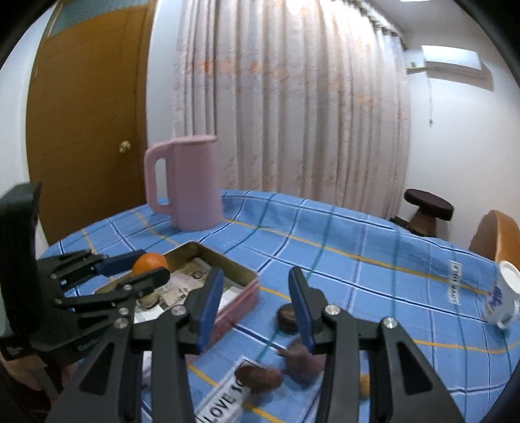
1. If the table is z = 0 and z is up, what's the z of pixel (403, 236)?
Its height is 2.1 inches.
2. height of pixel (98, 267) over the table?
It's 4.6 inches up.
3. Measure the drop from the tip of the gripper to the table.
The tips are 5.0 inches up.
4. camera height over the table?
It's 8.6 inches up.
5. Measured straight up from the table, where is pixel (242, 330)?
Its height is 0.0 inches.
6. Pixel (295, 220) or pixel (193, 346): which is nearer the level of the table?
It's pixel (295, 220).
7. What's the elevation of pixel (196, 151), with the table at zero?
Its height is 7.0 inches.
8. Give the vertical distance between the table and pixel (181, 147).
It's 7.5 inches up.
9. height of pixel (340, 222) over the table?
It's 1.8 inches up.
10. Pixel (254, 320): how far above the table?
Its height is 0.0 inches.
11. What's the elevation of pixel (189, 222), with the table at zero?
Its height is 0.7 inches.
